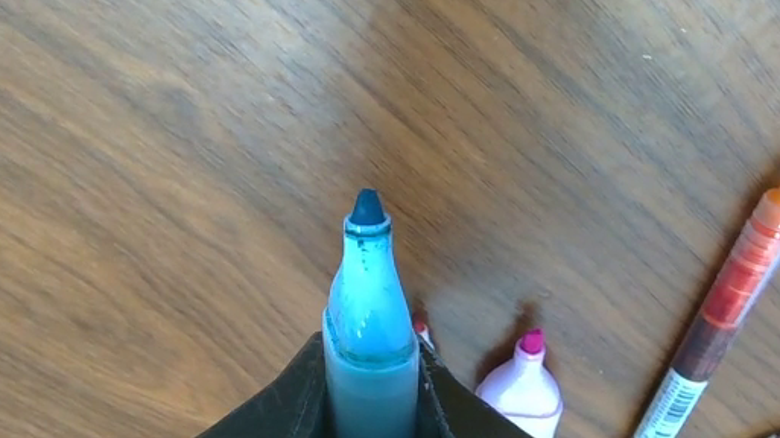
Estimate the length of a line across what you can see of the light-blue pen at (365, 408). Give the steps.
Physical size ≈ 1.5 cm
Edge pixels: (332, 411), (416, 405)
Size in pixels = √((416 - 332)² + (411 - 405)²) = 84 px
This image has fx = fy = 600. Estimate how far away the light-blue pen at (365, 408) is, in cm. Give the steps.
Depth = focal length × physical size / size in pixels = 600 × 1.5 / 84 = 10.7 cm
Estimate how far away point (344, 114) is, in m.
0.13
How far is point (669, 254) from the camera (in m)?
0.14
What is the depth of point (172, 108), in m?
0.13
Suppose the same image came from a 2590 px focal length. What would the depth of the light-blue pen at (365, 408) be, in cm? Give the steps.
Depth = focal length × physical size / size in pixels = 2590 × 1.5 / 84 = 46.2 cm
